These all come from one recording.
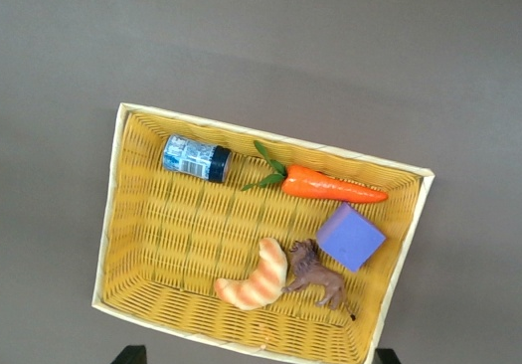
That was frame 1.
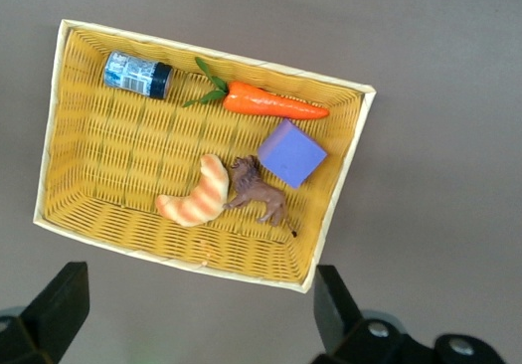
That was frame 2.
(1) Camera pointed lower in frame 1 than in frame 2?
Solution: no
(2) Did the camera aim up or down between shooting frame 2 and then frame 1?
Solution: up
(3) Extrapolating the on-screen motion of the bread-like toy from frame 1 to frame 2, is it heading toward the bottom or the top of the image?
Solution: the top
